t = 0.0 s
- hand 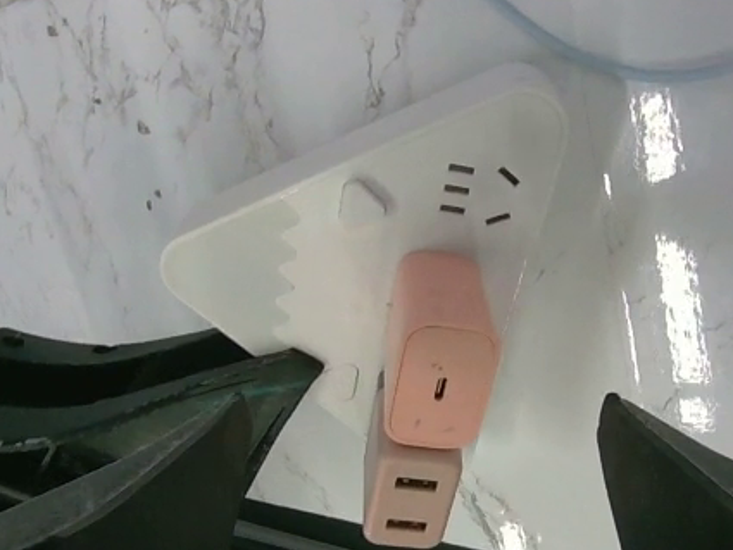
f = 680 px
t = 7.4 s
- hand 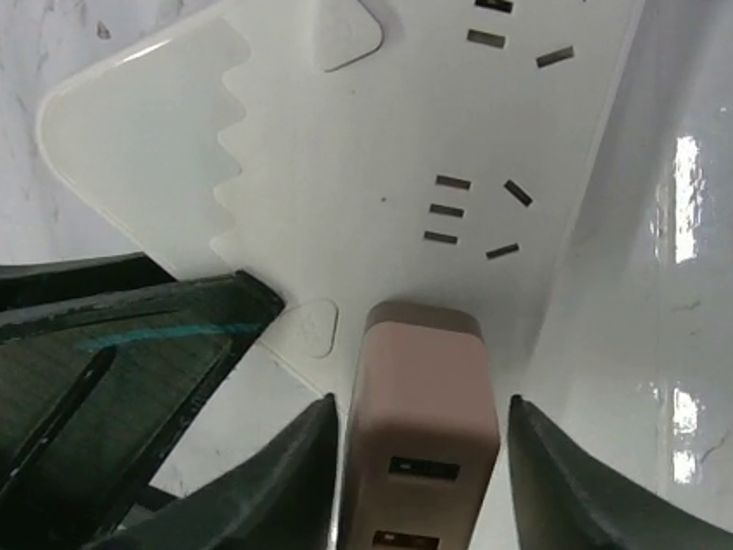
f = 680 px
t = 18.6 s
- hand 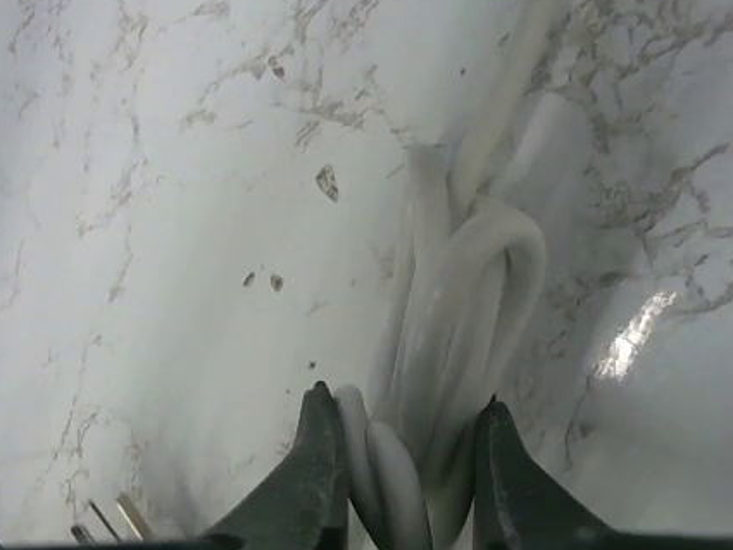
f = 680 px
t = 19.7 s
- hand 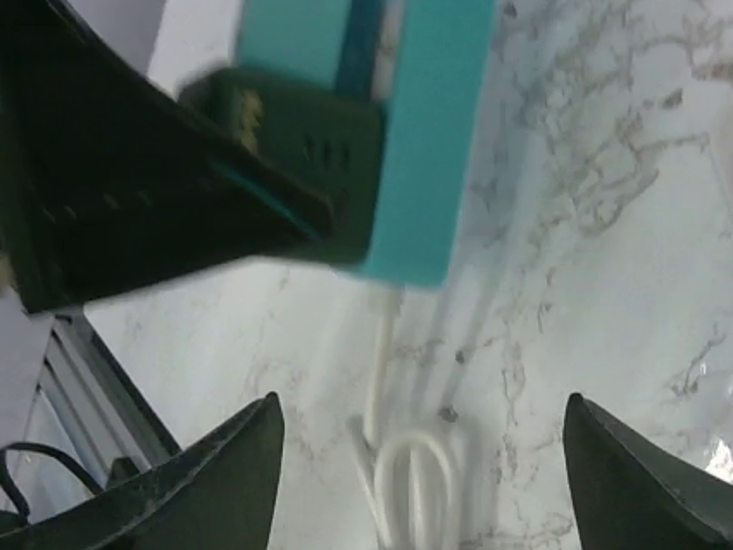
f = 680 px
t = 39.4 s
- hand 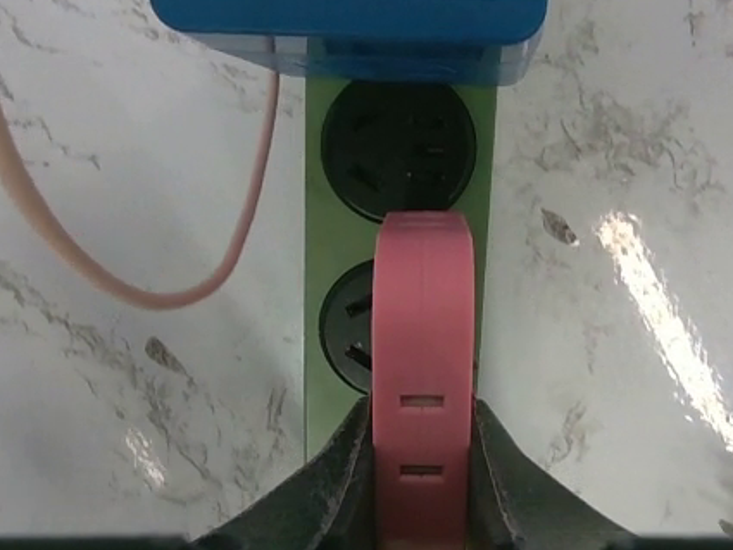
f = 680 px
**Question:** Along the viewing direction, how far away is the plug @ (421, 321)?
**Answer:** Around 115 mm.

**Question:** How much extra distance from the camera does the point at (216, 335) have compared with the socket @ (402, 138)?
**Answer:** Close to 54 mm.

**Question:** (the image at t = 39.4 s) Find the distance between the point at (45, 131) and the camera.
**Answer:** It's about 213 mm away.

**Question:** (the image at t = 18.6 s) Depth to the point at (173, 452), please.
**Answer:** Around 230 mm.

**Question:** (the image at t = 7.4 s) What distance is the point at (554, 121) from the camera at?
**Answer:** That's 137 mm.

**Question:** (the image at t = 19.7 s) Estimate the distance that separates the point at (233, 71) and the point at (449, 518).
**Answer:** Just about 190 mm.

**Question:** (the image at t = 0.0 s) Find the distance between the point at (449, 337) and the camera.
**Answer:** Looks like 173 mm.

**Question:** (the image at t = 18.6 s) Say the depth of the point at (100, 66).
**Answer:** Approximately 261 mm.

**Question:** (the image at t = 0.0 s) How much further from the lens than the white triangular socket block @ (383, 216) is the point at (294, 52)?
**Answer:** 79 mm farther.

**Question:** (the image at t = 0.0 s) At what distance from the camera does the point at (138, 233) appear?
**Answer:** 395 mm.

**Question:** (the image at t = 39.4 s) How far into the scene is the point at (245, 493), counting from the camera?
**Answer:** Its depth is about 223 mm.

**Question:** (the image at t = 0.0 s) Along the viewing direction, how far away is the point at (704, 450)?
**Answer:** Somewhere near 102 mm.

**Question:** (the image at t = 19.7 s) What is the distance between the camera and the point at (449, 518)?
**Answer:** The depth is 275 mm.

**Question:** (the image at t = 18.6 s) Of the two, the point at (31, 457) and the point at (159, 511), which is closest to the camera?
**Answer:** That would be the point at (159, 511).

